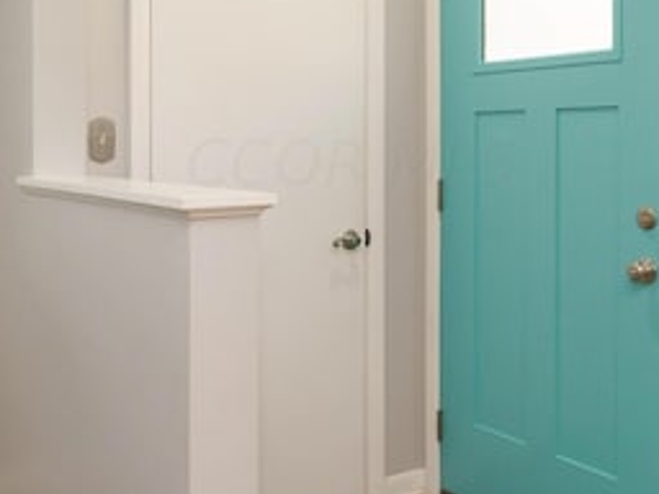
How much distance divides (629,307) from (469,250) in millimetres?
678

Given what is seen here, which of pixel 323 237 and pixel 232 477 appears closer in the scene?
pixel 232 477

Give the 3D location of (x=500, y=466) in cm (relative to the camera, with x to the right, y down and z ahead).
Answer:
(55, 69, 300)

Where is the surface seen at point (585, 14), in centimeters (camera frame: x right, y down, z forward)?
(73, -66, 255)

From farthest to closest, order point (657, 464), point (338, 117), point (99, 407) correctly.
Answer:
point (338, 117), point (657, 464), point (99, 407)

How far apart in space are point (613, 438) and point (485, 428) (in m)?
0.55

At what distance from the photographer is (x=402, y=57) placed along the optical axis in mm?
3129

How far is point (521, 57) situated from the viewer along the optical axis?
2.78 metres

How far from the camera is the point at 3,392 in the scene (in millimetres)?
2723

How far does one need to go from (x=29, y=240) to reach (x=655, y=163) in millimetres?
1651

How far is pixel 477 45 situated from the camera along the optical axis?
2920 mm

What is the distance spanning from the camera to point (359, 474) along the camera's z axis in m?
3.18

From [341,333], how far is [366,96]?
31.3 inches

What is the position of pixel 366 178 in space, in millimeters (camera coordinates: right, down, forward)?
(127, -234, 3103)

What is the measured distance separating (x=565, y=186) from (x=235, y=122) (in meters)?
1.02

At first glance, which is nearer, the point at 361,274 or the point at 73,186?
the point at 73,186

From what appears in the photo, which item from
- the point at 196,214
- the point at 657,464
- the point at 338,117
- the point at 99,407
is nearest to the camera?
the point at 196,214

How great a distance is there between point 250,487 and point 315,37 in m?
1.69

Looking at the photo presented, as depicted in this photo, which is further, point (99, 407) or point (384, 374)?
point (384, 374)

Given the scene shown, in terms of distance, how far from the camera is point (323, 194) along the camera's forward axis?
3029mm

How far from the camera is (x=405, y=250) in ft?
10.5

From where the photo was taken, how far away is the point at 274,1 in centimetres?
288

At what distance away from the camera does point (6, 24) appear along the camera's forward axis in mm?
2623
